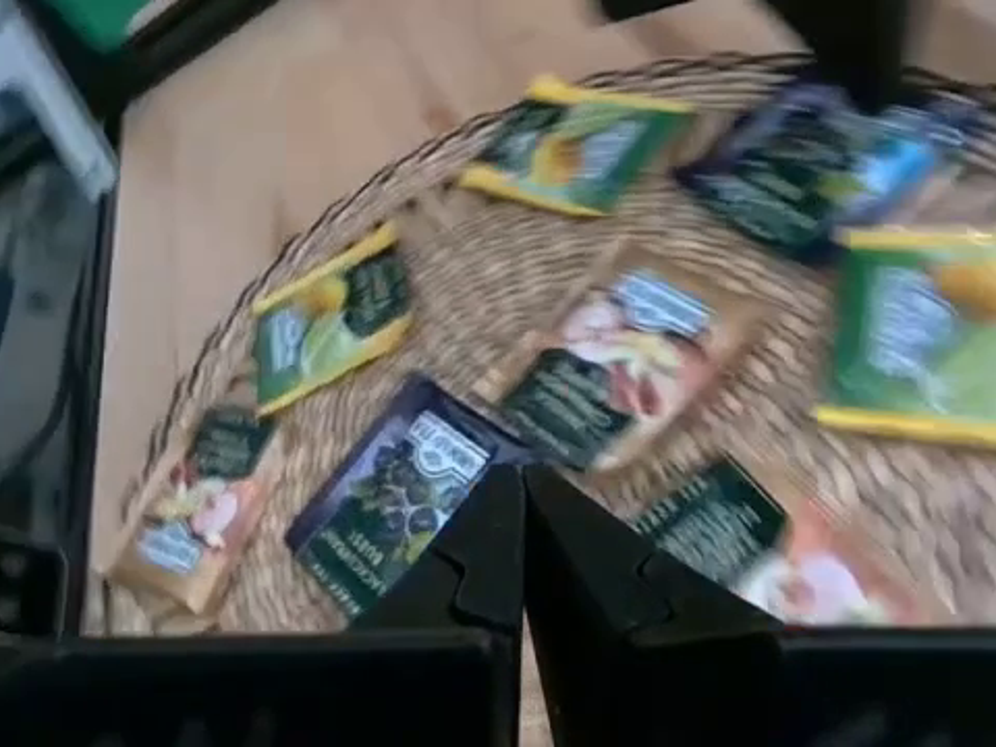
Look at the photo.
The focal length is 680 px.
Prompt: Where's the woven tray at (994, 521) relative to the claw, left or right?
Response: I'd say right.

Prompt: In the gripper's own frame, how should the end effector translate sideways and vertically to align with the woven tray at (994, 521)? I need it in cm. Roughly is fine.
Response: It's 11 centimetres to the right and 3 centimetres down in the gripper's frame.

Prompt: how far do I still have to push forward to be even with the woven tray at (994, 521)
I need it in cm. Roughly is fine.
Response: Something like 3 centimetres.

